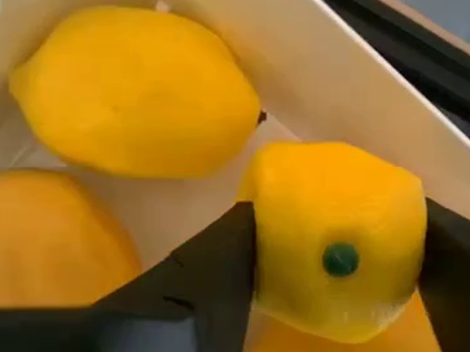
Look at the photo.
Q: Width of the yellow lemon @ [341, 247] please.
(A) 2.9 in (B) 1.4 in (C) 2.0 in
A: (B) 1.4 in
